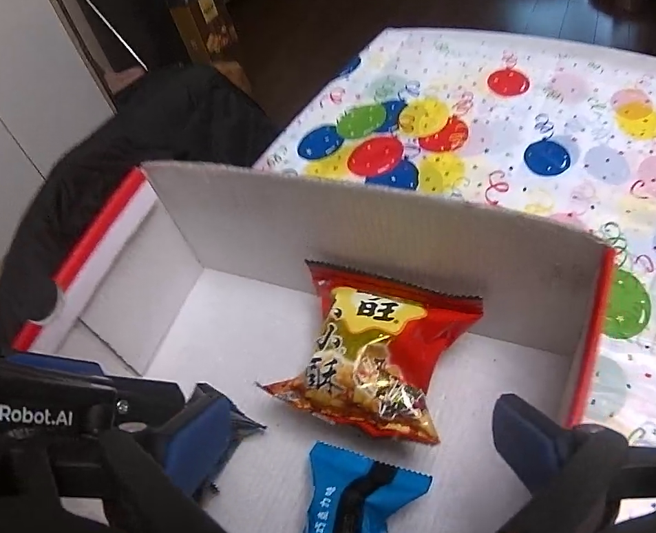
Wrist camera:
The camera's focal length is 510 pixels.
| point 532,381 depth (from camera) (cm) | 27.5 |
| point 120,129 depth (cm) | 51.2 |
| measured depth of point 381,462 (cm) | 24.7 |
| camera distance difference point 237,189 vs point 55,399 (cm) | 17.5 |
| farthest of point 526,100 and point 485,468 | point 526,100 |
| 3D dist point 237,189 to point 120,129 (cm) | 29.9 |
